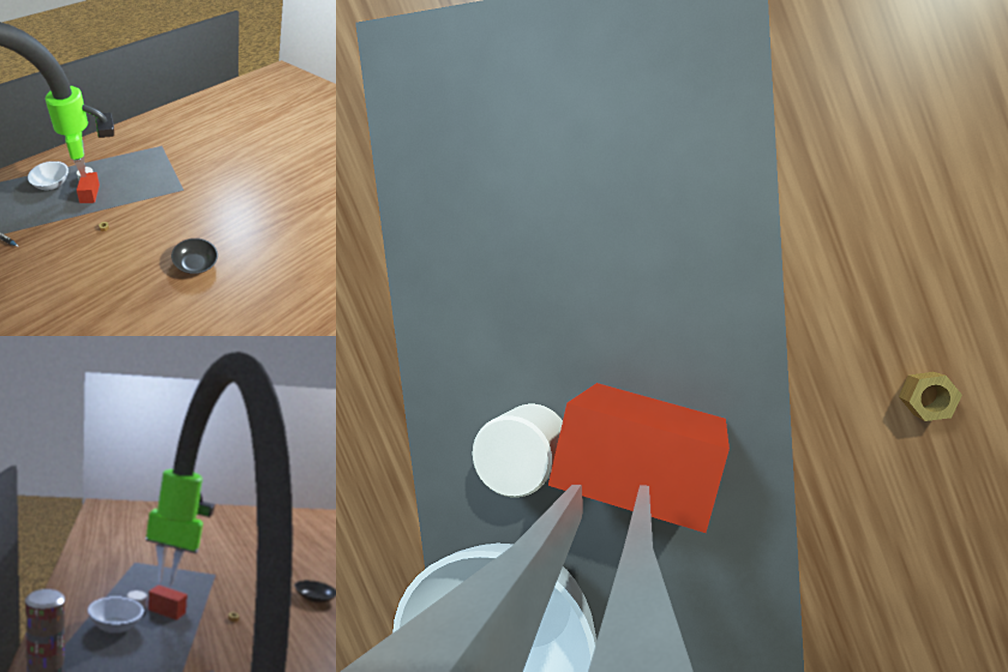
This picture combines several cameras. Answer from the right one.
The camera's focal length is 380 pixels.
The camera is separated from the cylinder at (517, 450) by 18 cm.
Checking point (682, 238) against the block at (642, 451), the one with less depth is the block at (642, 451).
The estimated depth of point (450, 324) from the camera is 20 cm.
Relative to the camera, the nut at (940, 401) sits at a depth of 17 cm.
The photo places point (730, 555) at a depth of 19 cm.
